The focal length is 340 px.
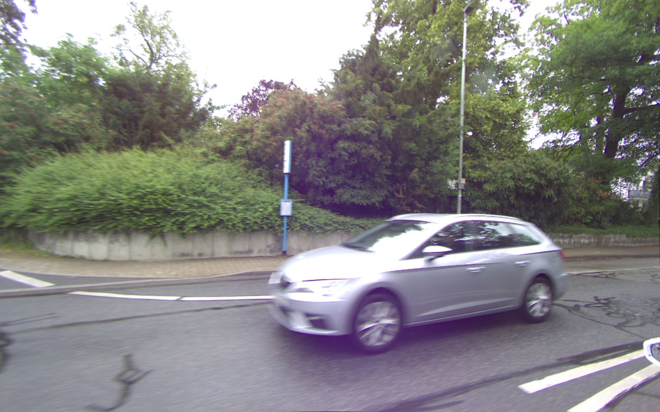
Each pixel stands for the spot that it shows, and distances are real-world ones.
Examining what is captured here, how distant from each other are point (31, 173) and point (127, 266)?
4747mm

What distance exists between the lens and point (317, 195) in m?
11.1

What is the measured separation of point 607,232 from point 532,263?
1636cm

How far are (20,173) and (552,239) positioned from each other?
1292 cm

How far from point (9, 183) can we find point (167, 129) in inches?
186

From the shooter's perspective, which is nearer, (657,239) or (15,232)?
(15,232)

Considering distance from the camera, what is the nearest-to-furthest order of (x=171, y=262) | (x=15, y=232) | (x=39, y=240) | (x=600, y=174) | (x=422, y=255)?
(x=422, y=255), (x=171, y=262), (x=39, y=240), (x=15, y=232), (x=600, y=174)

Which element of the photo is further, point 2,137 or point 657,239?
point 657,239

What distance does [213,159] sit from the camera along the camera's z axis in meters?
10.8

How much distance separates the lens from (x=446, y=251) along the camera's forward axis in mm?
4104

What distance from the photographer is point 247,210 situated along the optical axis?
9.51 meters

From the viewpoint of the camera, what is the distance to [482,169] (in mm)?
13961

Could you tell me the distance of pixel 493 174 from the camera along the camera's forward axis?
13277 millimetres

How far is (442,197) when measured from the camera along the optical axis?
48.6 feet

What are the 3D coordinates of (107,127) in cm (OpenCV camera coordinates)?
(-797, -276, 1200)

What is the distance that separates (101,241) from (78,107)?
216 inches

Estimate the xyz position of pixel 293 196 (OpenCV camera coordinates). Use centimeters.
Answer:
(-130, -38, 1128)

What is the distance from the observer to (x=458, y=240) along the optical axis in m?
4.27

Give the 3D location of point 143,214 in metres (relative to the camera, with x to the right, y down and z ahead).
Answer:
(-4.76, 0.15, 8.53)

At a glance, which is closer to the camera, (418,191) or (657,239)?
(418,191)

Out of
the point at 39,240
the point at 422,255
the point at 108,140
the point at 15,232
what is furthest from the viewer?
the point at 108,140

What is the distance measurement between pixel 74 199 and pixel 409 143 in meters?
9.33

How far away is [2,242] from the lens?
31.5 feet
